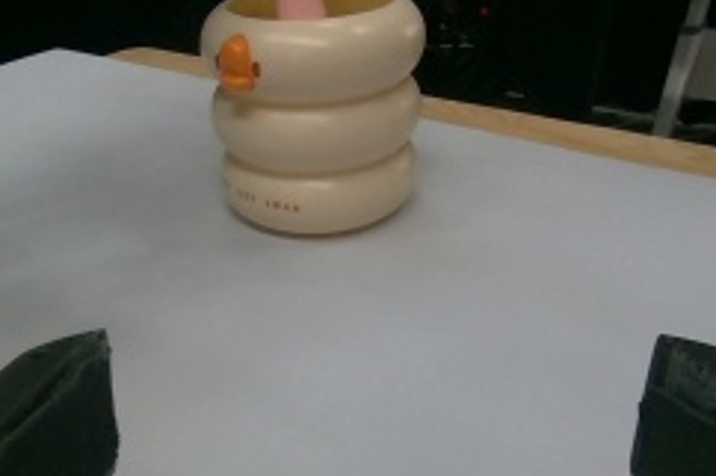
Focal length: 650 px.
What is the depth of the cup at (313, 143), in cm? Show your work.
Real size ≈ 9.1 cm
Edges: (313, 22), (313, 232)
Apparent size = 232 - 22 = 210 px
Depth = focal length · real size / apparent size = 650 · 9.1 / 210 = 28.2 cm
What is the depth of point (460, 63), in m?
1.840
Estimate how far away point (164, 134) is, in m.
0.439
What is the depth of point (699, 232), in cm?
30.5
